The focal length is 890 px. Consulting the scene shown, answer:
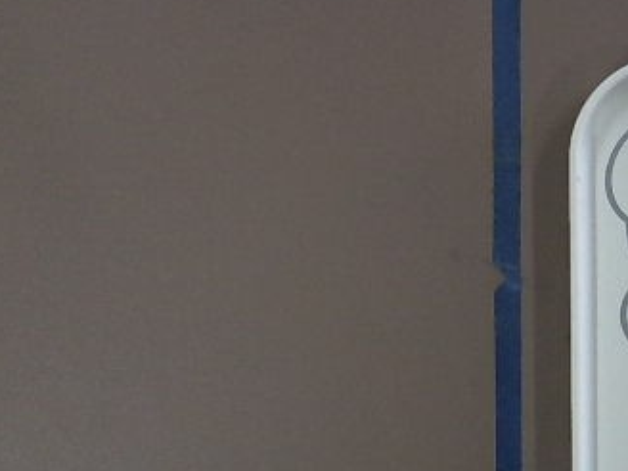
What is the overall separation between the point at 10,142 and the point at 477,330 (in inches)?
7.25

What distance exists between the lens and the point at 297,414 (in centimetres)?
33.7

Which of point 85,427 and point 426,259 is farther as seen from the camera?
point 85,427

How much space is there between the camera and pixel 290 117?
1.074 feet

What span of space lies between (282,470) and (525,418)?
0.094 meters

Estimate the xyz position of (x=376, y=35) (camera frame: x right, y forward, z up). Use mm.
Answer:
(22, 321, 72)

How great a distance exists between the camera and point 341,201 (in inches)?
12.91

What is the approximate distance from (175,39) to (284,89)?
4.3cm

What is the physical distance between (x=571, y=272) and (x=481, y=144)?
57mm

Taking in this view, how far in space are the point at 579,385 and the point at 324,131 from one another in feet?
0.432

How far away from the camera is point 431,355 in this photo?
32.9cm

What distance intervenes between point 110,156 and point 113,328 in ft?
0.210

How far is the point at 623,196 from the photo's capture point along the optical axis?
1.028 feet

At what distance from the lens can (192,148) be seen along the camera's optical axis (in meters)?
0.333

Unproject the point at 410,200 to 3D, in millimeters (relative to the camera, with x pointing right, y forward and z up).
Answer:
(35, 325, 13)

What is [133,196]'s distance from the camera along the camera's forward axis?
33.7 cm

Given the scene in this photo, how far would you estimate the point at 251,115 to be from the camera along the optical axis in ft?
1.079

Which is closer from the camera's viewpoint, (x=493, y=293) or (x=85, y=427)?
(x=493, y=293)

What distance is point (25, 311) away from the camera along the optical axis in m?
0.346

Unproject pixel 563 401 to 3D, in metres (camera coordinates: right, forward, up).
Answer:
(0.093, 0.324, -0.062)

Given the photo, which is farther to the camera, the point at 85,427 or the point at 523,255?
the point at 85,427
